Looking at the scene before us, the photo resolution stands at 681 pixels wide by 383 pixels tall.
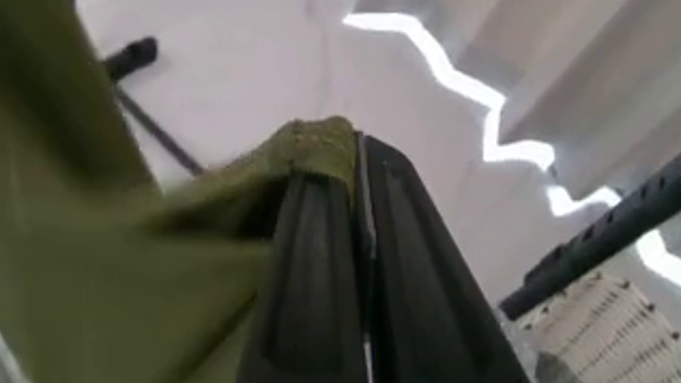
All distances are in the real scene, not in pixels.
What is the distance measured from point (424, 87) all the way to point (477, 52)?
0.430 ft

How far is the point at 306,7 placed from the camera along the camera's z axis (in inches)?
58.56

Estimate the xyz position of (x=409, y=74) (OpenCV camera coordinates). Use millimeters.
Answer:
(147, -252, 1486)

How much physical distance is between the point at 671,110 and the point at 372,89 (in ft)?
1.796

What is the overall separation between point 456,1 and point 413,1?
0.333 feet

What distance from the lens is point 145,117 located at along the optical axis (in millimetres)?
1202

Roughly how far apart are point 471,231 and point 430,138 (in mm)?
213

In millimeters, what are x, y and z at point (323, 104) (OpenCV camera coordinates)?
(-34, -171, 1350)

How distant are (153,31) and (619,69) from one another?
86.2cm

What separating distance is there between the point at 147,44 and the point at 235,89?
0.184 metres

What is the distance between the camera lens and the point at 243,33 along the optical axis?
138.9 centimetres

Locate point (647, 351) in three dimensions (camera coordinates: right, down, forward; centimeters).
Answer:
(33.9, 17.7, 78.9)

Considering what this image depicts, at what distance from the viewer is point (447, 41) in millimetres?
1466

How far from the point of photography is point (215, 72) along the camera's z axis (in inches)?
51.72

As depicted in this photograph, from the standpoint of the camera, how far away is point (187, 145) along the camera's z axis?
1.212 meters

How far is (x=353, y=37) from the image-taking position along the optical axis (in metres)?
1.488

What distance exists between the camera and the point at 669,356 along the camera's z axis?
0.766 meters

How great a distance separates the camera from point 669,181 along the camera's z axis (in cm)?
56.4
